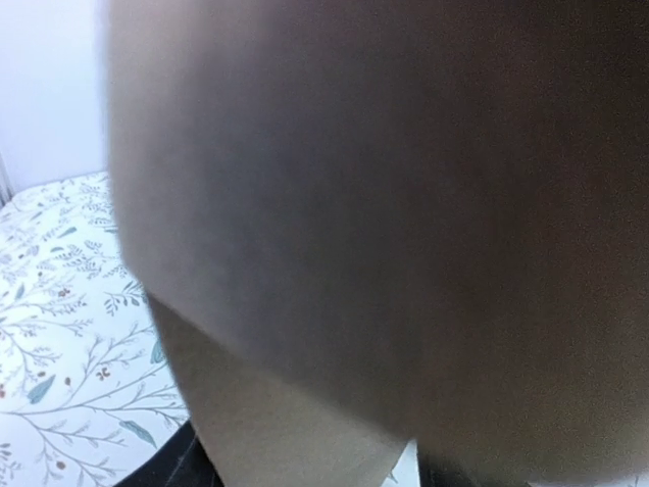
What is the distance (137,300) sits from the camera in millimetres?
281

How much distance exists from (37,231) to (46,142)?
0.222 meters

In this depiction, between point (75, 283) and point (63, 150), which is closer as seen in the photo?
point (75, 283)

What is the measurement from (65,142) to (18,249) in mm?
250

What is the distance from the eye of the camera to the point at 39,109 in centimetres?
44.2

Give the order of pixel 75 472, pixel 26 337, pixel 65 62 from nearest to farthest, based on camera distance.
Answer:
pixel 75 472
pixel 26 337
pixel 65 62

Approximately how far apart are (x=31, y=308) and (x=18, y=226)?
9.22 inches

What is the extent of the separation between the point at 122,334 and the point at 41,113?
498 mm

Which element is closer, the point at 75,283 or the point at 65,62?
the point at 75,283

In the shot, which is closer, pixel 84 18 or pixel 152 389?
pixel 152 389

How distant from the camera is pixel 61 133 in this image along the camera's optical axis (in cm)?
48.0

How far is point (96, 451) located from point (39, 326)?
155 mm

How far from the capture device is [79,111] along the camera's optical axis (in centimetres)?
47.1

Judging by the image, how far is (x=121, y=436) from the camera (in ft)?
0.580

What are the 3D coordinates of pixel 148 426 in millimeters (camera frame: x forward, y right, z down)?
(186, -115, 120)

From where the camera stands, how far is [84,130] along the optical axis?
19.37 inches

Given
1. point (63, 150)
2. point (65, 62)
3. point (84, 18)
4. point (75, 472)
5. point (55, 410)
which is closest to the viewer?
point (75, 472)

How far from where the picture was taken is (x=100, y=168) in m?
0.538

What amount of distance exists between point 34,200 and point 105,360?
0.439 meters

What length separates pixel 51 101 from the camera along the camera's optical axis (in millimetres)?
443

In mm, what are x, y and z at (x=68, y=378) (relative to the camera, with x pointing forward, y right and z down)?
(206, -198, 106)

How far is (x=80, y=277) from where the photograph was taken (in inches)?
11.98

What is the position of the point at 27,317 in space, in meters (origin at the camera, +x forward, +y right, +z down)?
(0.251, -0.293, 0.074)
